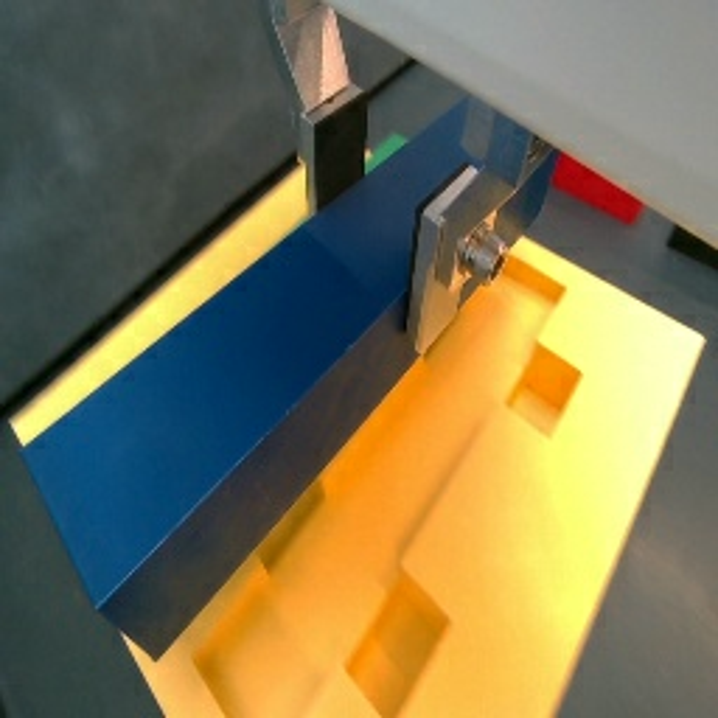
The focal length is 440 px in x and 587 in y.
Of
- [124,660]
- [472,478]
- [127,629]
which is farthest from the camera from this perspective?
[124,660]

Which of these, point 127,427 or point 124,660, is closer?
point 127,427

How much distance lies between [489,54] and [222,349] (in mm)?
78

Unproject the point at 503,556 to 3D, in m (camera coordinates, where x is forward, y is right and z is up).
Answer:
(0.159, 0.055, -0.053)

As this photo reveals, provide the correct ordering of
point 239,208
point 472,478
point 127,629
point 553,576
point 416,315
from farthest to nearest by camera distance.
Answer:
point 239,208
point 472,478
point 553,576
point 416,315
point 127,629

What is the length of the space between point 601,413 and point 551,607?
0.223 ft

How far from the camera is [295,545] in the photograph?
177mm

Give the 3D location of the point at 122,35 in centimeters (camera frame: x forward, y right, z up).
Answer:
(31.8, -16.7, 18.0)

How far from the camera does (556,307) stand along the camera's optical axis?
22.6 centimetres

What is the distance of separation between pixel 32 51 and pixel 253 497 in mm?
319

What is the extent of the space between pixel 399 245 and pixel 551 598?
0.343 feet

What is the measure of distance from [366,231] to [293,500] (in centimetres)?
6.5

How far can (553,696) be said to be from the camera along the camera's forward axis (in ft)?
0.449

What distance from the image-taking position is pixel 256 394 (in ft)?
0.346

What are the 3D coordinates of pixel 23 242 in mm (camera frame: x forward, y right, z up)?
(286, -215, 59)

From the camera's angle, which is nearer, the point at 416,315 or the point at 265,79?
the point at 416,315

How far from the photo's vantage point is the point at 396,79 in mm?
450

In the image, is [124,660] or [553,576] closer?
[553,576]

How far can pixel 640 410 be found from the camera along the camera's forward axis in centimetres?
18.2

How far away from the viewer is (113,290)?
311 millimetres

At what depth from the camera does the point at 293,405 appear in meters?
0.105

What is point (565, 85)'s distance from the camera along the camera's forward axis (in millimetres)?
55

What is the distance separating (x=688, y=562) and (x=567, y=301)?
106 mm
